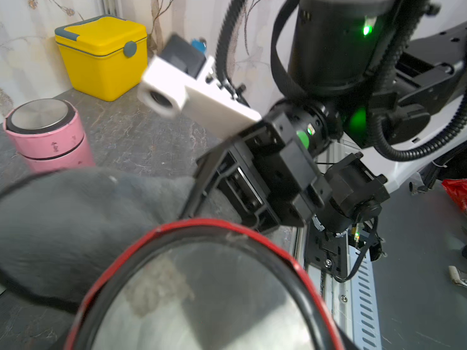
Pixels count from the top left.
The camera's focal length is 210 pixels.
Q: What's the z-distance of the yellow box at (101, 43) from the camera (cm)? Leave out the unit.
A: 53.2
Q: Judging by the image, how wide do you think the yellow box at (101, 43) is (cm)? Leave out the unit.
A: 23.6
